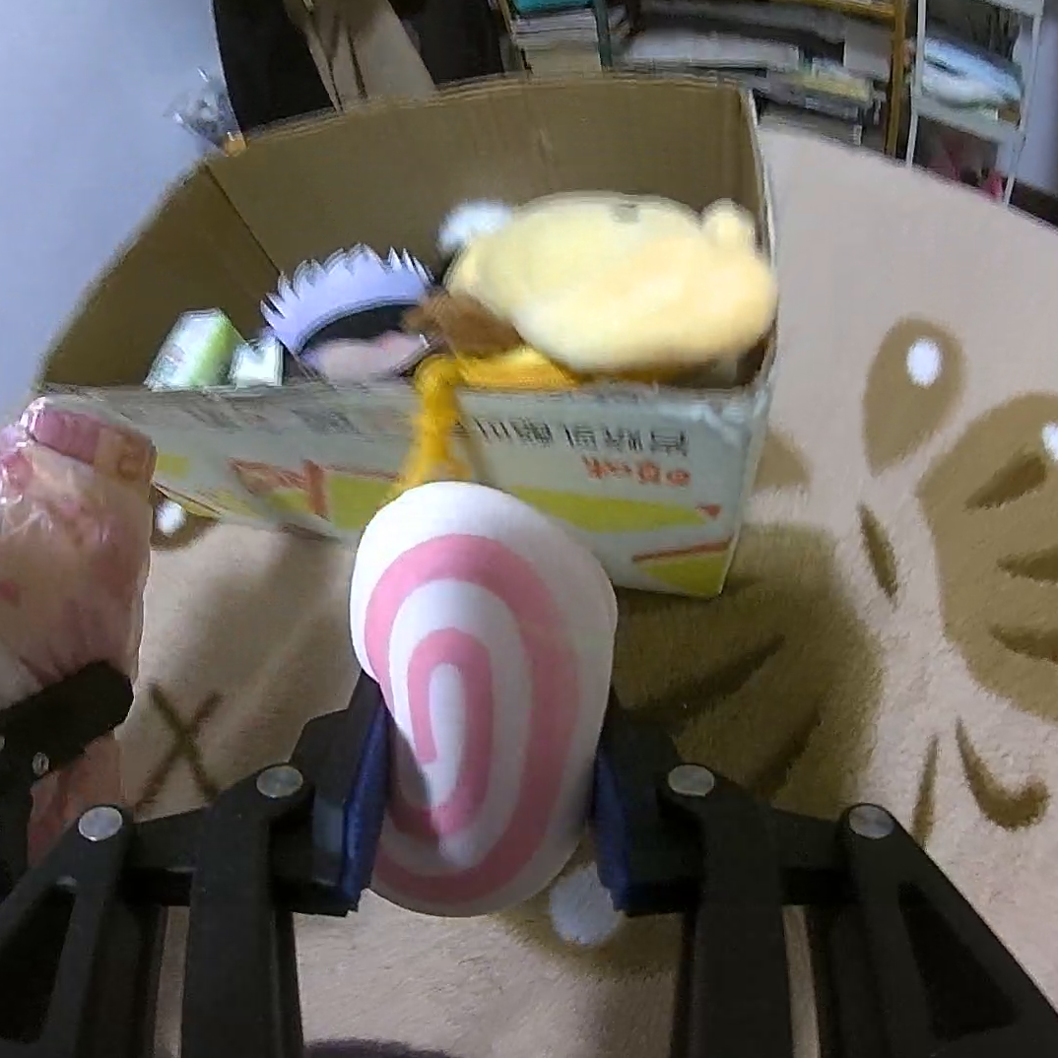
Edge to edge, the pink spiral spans 0.037 meters.
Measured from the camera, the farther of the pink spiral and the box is the box.
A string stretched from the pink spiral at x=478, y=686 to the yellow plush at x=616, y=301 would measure 0.071 meters.
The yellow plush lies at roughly 0.104 meters from the camera.
